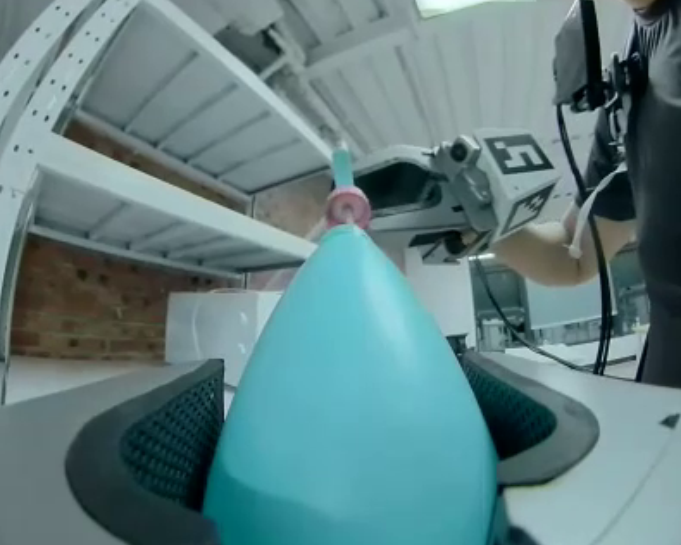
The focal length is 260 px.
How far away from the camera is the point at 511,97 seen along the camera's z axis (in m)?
1.70

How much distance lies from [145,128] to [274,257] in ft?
2.35

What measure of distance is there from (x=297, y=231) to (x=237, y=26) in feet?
4.44

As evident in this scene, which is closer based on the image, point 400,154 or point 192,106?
point 400,154

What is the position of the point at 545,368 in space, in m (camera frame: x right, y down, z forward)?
(0.075, 0.038, 0.082)

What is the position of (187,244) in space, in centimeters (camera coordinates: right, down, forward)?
(-50.6, -8.2, 78.6)

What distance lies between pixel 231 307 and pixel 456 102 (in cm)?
231.8

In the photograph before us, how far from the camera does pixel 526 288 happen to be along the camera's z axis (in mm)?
3987

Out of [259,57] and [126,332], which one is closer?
[126,332]

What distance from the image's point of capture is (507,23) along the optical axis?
1043 millimetres

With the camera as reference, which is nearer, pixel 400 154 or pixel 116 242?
pixel 400 154

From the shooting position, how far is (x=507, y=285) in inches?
165.30

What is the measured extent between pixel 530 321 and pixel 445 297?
1.51 metres

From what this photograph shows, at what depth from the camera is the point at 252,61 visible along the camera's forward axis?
1170 millimetres

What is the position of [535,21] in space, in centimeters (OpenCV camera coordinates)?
(130.1, -157.1, 97.6)

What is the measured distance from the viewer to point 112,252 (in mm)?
741

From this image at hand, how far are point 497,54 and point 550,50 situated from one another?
44.6cm

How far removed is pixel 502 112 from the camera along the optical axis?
189.8 centimetres

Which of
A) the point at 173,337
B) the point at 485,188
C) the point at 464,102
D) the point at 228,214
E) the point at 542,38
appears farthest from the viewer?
the point at 464,102

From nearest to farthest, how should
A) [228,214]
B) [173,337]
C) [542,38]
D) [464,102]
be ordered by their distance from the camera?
[228,214] < [173,337] < [542,38] < [464,102]

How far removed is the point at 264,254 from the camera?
0.94 metres

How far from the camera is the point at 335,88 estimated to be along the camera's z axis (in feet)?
5.67

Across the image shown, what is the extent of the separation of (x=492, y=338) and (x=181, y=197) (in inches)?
190.88
